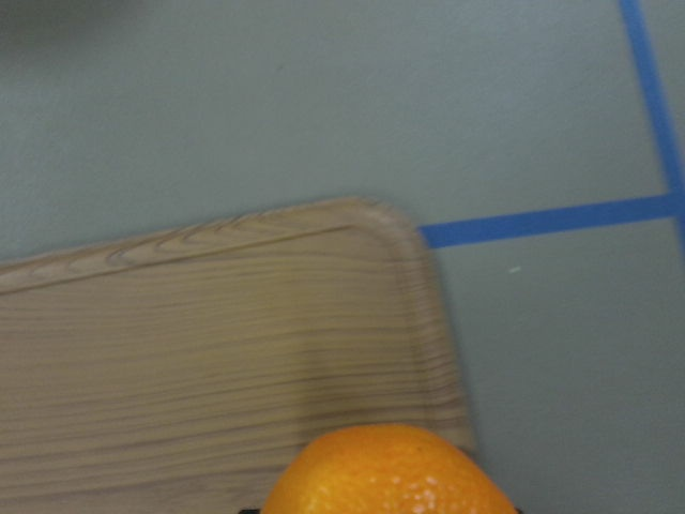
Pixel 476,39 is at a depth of 8.7 inches.
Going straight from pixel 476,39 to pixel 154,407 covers 7.9 inches.
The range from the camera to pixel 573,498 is 7.1 inches.
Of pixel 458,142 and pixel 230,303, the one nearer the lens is pixel 230,303.
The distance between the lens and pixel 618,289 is 7.8 inches.
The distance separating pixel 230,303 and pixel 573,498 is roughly 5.6 inches.
